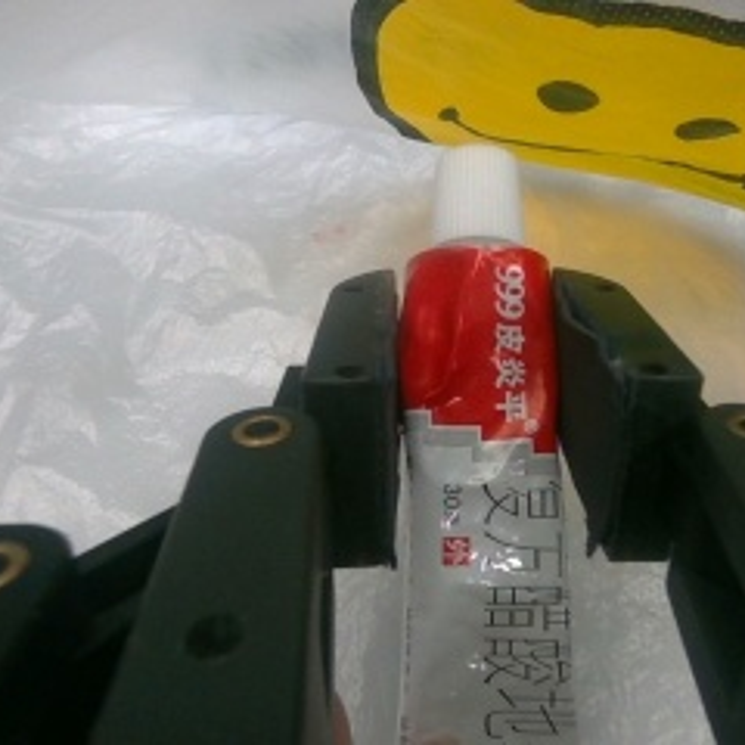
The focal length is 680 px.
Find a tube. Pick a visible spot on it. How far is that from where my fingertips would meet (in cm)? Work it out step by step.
Where the fingertips would meet: at (468, 343), depth ≈ 10.8 cm
Tube: at (467, 405), depth ≈ 9.3 cm
Ahead = object depth - fingertip depth = 9.3 - 10.8 = -1.5 cm
Right of the fingertips ≈ -0.1 cm
Down from the fingertips ≈ 0.9 cm
Distance = sqrt(ahead^2 + right^2 + down^2) = sqrt((-1.5)^2 + (-0.1)^2 + 0.9^2) = 1.8 cm
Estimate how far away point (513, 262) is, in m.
0.092
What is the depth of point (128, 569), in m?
0.068
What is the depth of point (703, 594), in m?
0.070
